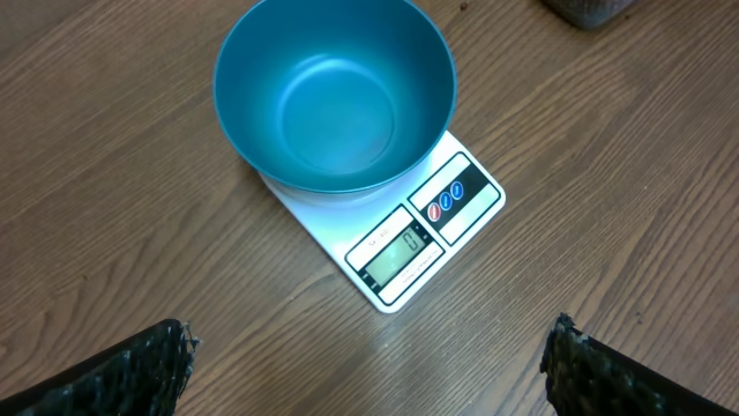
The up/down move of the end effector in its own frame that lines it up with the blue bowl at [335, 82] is 2.7 centimetres up.
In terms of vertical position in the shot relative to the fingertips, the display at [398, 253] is further up.
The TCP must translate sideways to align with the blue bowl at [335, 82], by 3.1 centimetres left.
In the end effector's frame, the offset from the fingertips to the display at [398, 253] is 2.3 centimetres right, 9.7 centimetres down and 19.2 centimetres forward.
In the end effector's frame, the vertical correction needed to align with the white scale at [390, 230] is 8.1 centimetres down.
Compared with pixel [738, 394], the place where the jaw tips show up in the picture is higher.
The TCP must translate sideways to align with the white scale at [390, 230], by 1.7 centimetres right.
